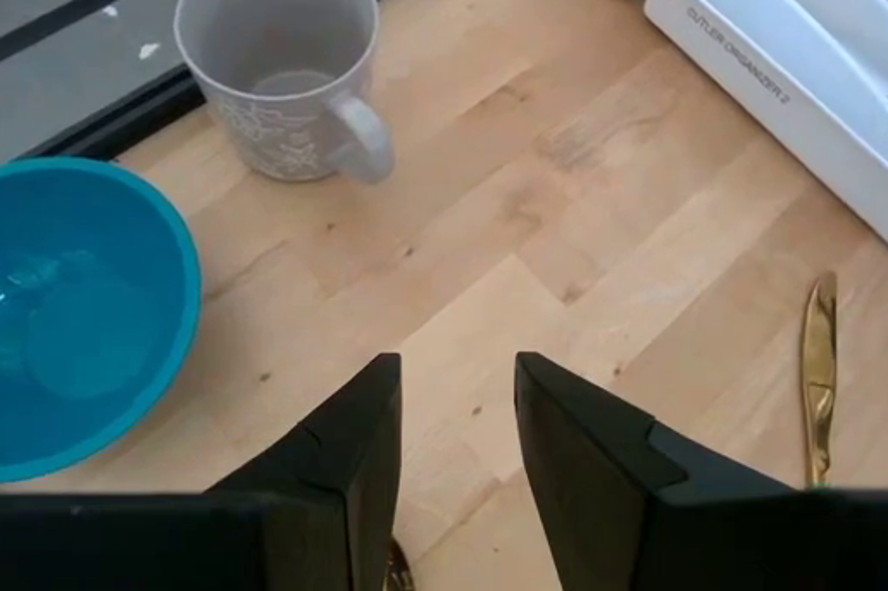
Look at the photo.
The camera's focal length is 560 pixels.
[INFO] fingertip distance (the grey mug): 12.3in
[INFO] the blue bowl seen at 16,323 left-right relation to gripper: Left
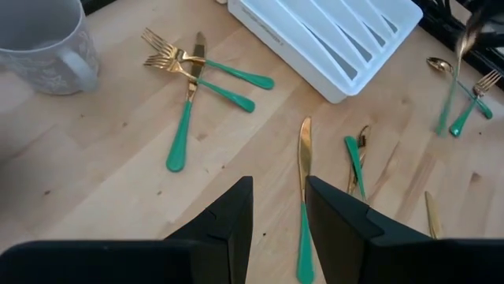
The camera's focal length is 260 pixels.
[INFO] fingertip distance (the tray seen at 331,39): 16.9in
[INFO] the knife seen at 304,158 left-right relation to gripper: Right
